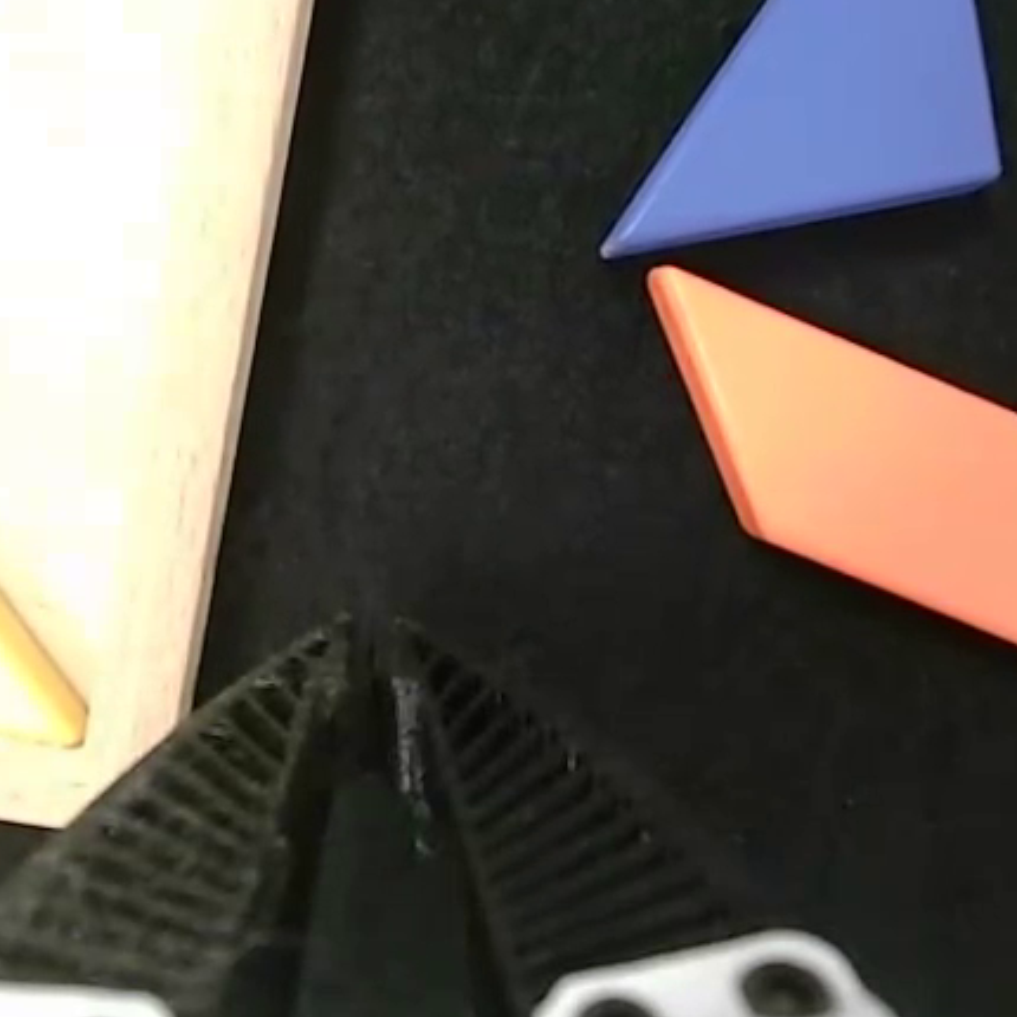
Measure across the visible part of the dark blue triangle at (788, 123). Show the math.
Actual size: about 2.6 cm
Edge pixels: (766, 1), (806, 220)
Apparent size = sqrt((806 - 766)^2 + (220 - 1)^2) = 223 px
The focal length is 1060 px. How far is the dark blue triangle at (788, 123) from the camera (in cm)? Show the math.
Depth = focal length * actual size / apparent size = 1060 * 2.6 / 223 = 12.4 cm
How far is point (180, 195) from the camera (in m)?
0.133
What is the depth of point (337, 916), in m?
0.139
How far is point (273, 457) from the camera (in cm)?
13.7
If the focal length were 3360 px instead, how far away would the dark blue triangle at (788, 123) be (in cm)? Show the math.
Depth = focal length * actual size / apparent size = 3360 * 2.6 / 223 = 39.2 cm
